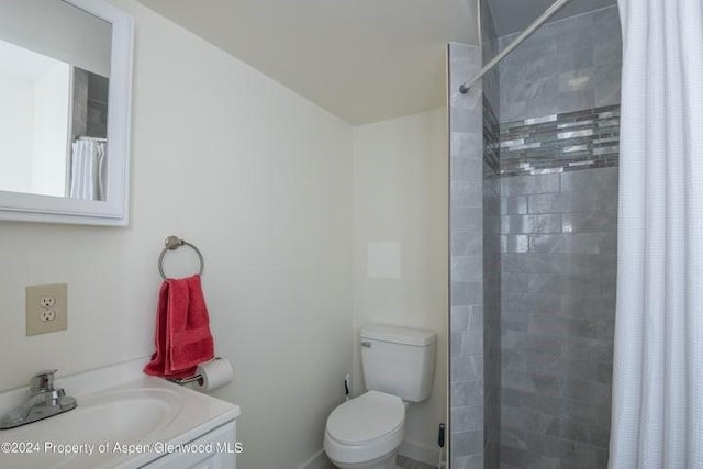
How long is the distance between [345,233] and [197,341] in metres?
1.35

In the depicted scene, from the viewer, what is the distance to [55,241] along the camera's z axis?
1.02 meters

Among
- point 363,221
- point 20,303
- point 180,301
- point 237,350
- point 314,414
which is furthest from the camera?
point 363,221

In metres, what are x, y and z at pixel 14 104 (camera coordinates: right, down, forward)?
(-0.92, -0.36, 0.93)

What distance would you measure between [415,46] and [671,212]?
3.96 ft

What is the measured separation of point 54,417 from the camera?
92 cm

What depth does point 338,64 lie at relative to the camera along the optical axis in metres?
1.68

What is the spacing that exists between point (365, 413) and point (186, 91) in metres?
1.79

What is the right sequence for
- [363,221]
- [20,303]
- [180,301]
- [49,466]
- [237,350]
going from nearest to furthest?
[49,466], [20,303], [180,301], [237,350], [363,221]

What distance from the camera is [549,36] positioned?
1.79 m

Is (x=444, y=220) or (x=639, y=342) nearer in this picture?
(x=639, y=342)

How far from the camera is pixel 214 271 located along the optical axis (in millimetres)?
1488

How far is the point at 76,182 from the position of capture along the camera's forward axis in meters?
1.04

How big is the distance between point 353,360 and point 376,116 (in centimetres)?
172

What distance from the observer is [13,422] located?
87 centimetres

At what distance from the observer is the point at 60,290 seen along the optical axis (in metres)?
1.03

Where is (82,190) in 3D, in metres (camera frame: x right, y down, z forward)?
(-0.83, -0.14, 1.05)

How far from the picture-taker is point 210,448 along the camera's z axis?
0.88 metres

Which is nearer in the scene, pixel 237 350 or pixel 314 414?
pixel 237 350

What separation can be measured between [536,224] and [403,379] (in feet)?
3.81

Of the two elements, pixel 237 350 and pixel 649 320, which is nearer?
pixel 649 320

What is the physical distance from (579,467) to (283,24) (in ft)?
8.06

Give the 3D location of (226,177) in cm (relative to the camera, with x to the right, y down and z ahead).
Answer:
(-57, -26, 156)
